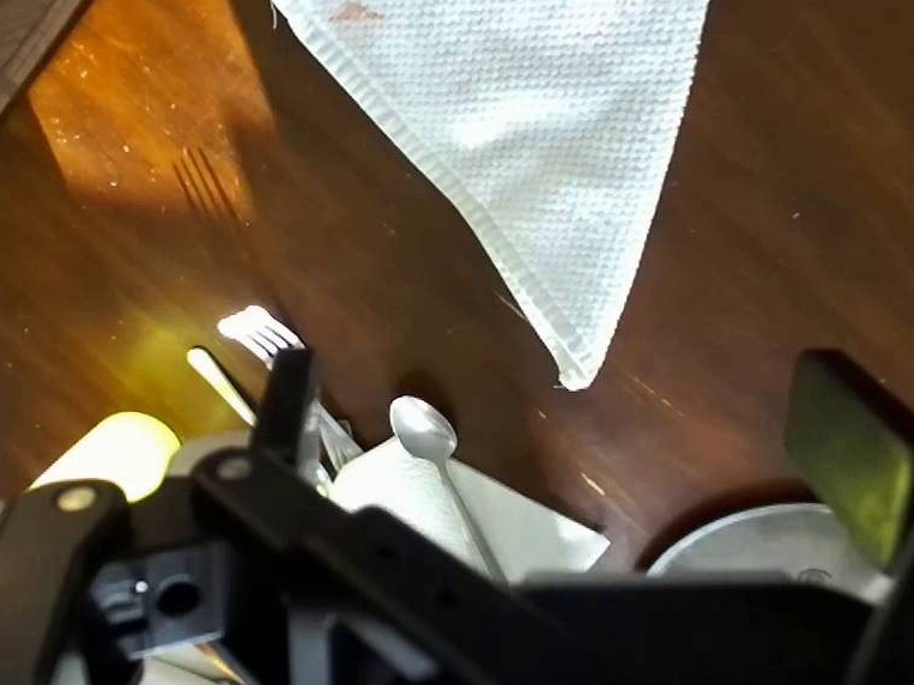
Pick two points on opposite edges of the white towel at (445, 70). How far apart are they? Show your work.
True span ≈ 18.4 cm
Opposite edges: (300, 38), (679, 123)
Span in pixels = √((679 - 300)² + (123 - 38)²) = 388 px
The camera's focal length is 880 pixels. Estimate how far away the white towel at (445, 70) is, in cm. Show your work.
Distance = focal length × true span / span in pixels = 880 × 18.4 / 388 = 41.7 cm
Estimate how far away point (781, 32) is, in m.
0.40
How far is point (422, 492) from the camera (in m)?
0.52
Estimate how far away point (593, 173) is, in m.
0.43
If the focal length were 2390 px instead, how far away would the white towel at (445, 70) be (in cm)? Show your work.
Distance = focal length × true span / span in pixels = 2390 × 18.4 / 388 = 113.3 cm
